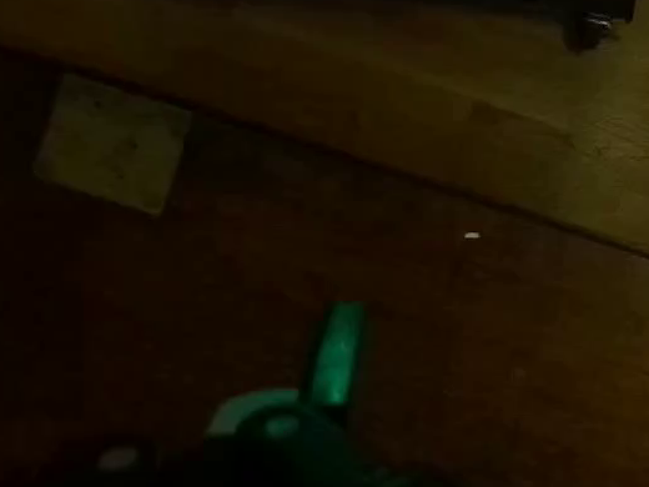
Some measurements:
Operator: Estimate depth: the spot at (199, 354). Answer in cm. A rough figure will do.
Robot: 58cm
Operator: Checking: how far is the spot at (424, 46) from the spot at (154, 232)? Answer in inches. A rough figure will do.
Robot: 8in
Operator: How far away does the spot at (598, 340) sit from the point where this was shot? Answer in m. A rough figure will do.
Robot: 0.56m
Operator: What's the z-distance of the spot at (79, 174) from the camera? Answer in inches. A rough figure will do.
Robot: 23in
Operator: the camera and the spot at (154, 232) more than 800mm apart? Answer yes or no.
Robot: No
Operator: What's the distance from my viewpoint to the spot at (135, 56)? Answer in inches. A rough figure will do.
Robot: 22in
